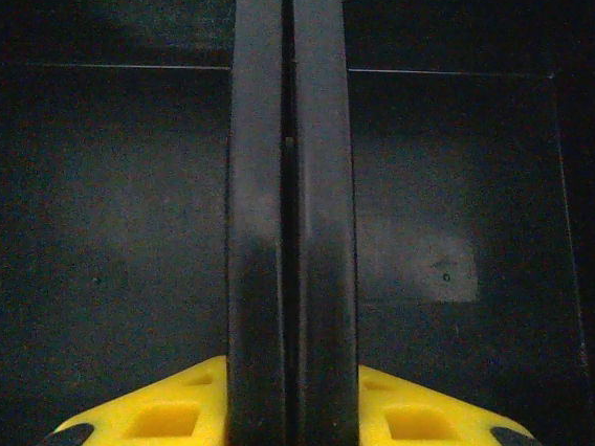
Tell me the distance between the camera and the spot at pixel (168, 60). A rough figure will do.
=> 16 cm
Does the spot at pixel (23, 281) or the spot at pixel (196, 389) sit farther from the camera?
=> The spot at pixel (23, 281)
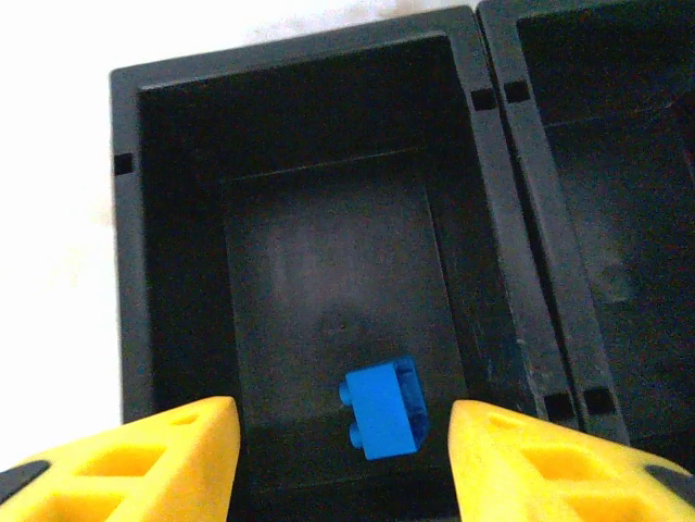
Tell me the distance between the camera and the spot at pixel (266, 369). A rough figure will do.
=> 19 cm
Does the spot at pixel (329, 206) or the spot at pixel (198, 374) sit farther from the camera?
=> The spot at pixel (329, 206)
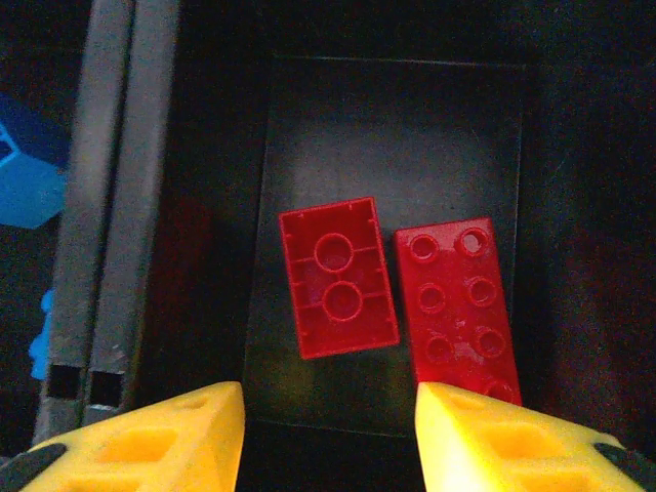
Tell me the distance between the camera and the spot at pixel (41, 131). A rough figure will do.
=> 14 cm
Does the spot at pixel (45, 403) or the spot at pixel (242, 185) sit farther from the camera?
=> The spot at pixel (242, 185)
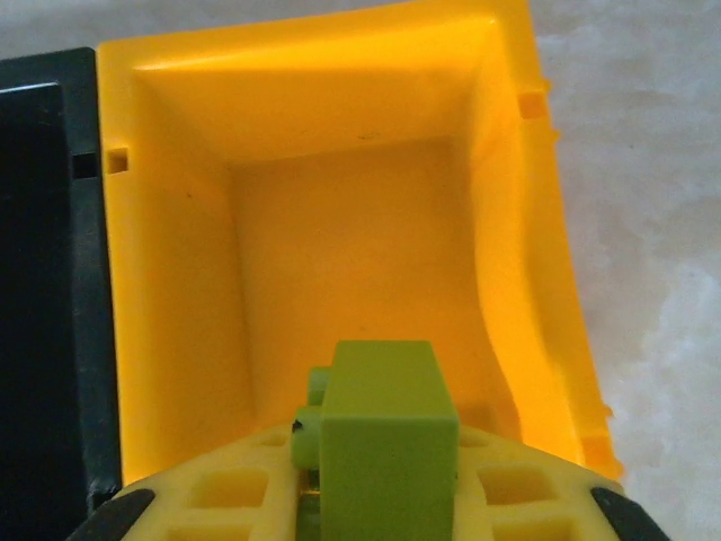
Tell me the distance between the camera and the spot at pixel (368, 16). A rough figure will do.
=> 12 cm
Does the spot at pixel (647, 80) or the spot at pixel (544, 207) sit farther from the camera?
=> The spot at pixel (647, 80)
